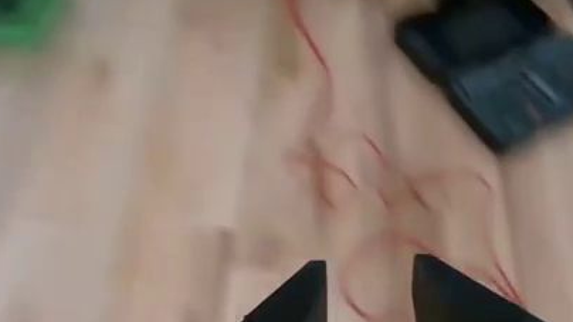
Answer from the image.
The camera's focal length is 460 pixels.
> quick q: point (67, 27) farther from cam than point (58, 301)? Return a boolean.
True
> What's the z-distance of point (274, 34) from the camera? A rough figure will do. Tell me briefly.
488 millimeters from the camera.
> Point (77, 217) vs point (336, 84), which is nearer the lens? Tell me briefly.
That's point (77, 217).
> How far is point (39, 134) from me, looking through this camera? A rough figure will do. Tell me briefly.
425 millimeters.
